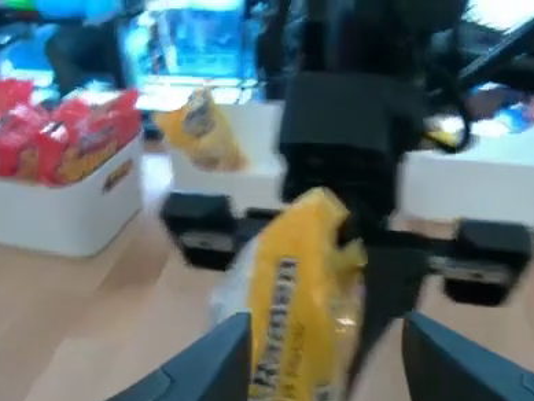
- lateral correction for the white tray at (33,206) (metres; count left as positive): 0.229
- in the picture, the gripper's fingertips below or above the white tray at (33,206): below
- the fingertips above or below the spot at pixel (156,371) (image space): above
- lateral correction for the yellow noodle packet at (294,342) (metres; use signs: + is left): 0.007
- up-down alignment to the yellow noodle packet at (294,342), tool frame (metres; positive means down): 0.011
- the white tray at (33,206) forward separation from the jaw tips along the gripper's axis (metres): 0.277
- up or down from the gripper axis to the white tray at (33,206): down
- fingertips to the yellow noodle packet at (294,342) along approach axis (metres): 0.011
